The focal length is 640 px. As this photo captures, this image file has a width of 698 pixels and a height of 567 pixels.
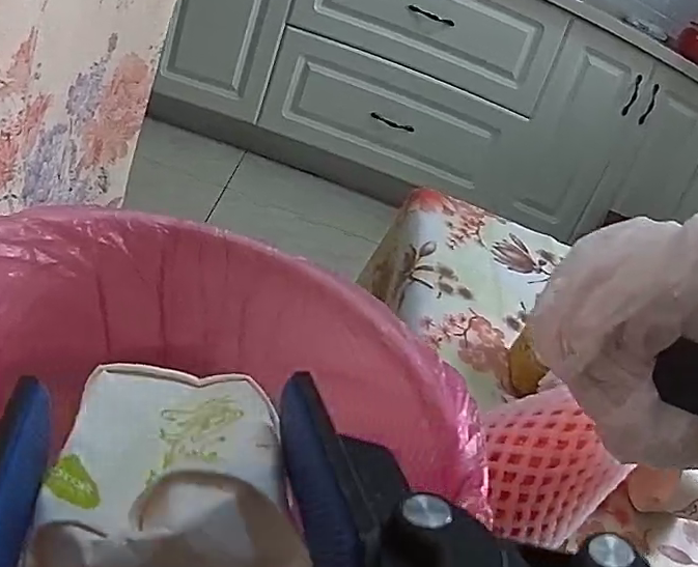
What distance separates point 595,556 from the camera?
0.252 ft

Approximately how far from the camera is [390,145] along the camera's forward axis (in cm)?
181.7

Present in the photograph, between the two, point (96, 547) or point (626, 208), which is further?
point (626, 208)

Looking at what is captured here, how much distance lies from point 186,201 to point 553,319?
4.824 feet

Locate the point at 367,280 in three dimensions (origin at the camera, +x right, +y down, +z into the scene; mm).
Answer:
(18, -3, 618)

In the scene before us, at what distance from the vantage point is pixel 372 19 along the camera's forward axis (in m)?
1.63

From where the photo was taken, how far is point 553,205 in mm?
1878

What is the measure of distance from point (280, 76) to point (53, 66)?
141.0cm

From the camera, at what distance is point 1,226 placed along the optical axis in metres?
0.24

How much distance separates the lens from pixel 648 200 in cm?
183.7

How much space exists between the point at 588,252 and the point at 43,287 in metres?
0.23

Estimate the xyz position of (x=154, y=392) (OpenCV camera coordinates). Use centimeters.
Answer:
(-4.0, 2.3, 13.0)

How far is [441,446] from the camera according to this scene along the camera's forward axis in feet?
0.80

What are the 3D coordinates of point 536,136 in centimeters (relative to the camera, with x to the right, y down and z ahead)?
(55.8, -40.3, 176.6)

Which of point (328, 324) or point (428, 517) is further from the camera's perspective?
point (328, 324)

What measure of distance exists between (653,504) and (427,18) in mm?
1514

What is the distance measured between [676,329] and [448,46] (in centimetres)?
163.2

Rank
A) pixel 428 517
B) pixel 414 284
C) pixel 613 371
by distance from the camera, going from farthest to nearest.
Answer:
pixel 414 284
pixel 613 371
pixel 428 517

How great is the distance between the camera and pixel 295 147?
185.3cm

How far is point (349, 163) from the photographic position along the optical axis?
1866 mm

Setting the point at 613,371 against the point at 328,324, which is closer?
the point at 613,371

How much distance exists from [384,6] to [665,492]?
60.05 inches

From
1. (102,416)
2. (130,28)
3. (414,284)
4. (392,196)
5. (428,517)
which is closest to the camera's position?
(428,517)
